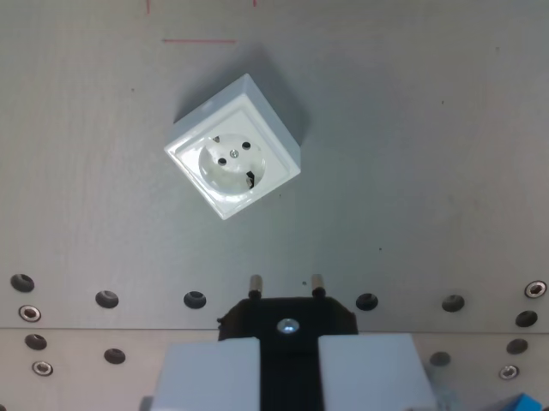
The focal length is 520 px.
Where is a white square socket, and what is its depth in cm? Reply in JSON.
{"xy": [233, 147], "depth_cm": 32.5}
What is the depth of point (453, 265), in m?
0.41
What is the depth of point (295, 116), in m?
0.35
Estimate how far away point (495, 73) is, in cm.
34.2
